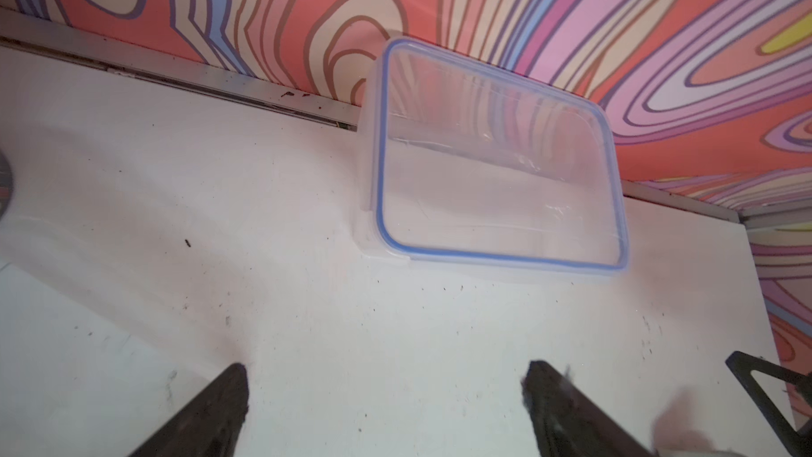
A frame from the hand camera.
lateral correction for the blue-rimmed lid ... Right 12.5 cm
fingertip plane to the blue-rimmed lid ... 25.8 cm
